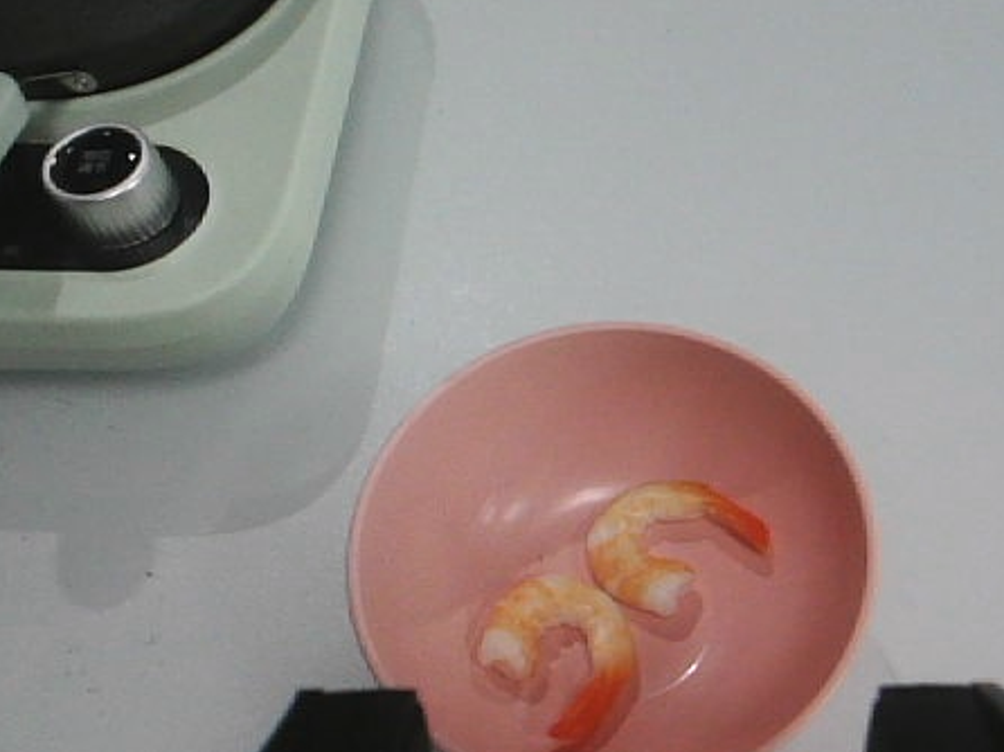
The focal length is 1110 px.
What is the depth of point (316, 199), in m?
0.366
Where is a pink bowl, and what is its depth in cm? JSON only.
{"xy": [482, 498], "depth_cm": 33.4}
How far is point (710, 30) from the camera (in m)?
0.470
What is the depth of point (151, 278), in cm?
33.3
